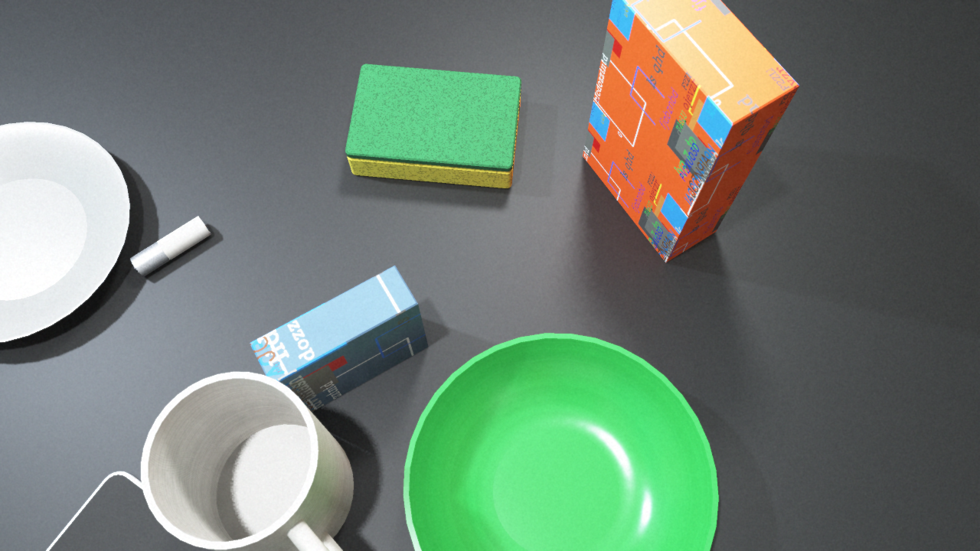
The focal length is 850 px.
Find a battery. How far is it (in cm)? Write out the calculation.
Pixel: (170, 246)
Edge pixels: (134, 269), (205, 224)
Apparent span = √((205 − 134)² + (269 − 224)²) = 84 px
Real span ≈ 5.1 cm
Distance from the camera = focal length × real span ÷ apparent span = 850 × 5.1 ÷ 84 = 51.6 cm
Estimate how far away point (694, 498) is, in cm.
46.6
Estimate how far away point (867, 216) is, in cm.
56.0
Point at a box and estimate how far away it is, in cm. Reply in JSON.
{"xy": [344, 340], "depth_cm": 44.7}
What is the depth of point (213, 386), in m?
0.413
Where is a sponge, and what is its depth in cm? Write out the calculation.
Pixel: (435, 125)
Edge pixels: (352, 118), (516, 132)
Apparent span = √((516 − 352)² + (132 − 118)²) = 165 px
Real span ≈ 10.8 cm
Distance from the camera = focal length × real span ÷ apparent span = 850 × 10.8 ÷ 165 = 55.6 cm
